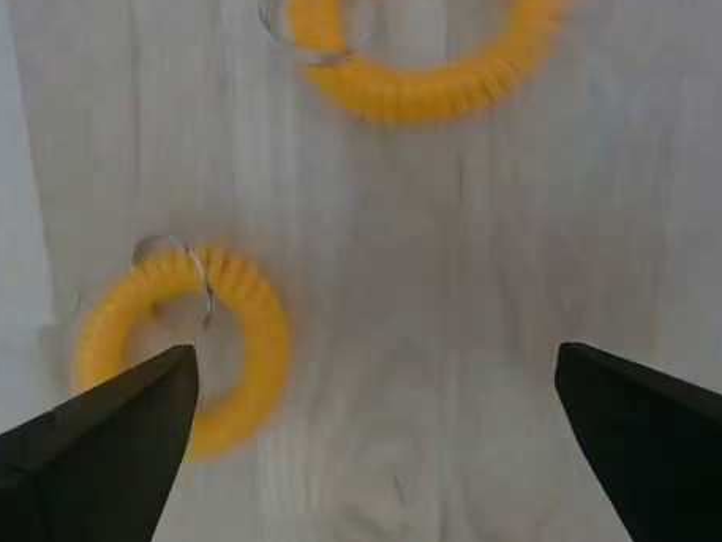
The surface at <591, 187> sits 0.107 m from the camera.
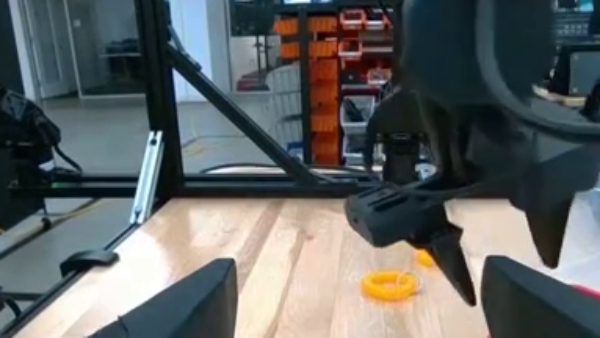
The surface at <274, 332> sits 0.434 m from the camera.
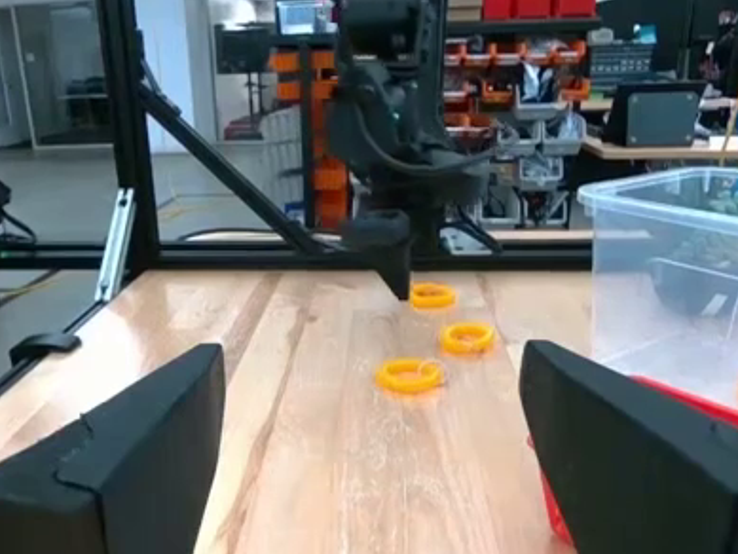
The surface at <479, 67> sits 2.147 m from the camera.
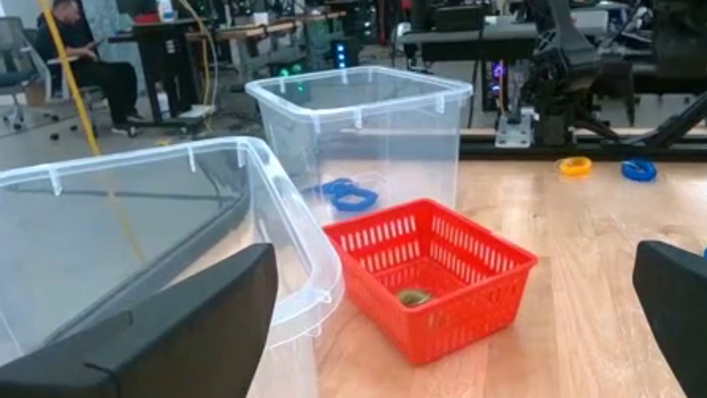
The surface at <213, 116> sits 3.647 m from the camera.
